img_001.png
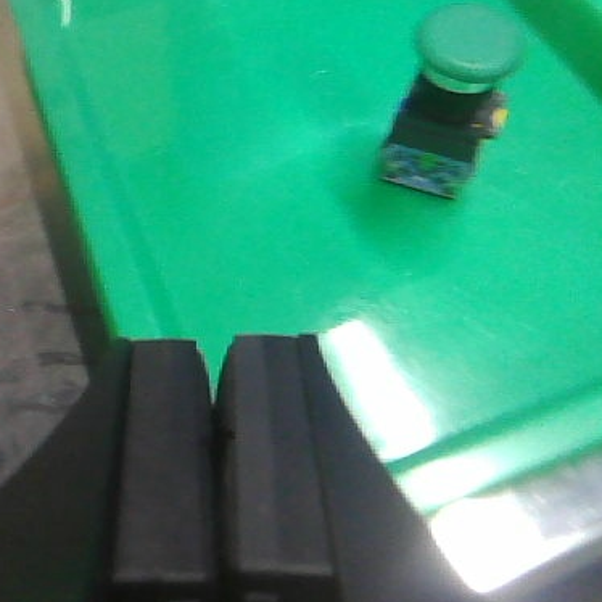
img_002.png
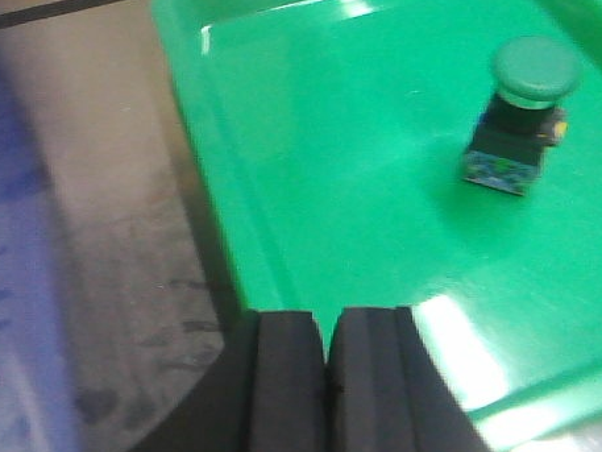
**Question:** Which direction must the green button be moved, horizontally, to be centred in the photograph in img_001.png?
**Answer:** left

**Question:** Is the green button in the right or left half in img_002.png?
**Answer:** right

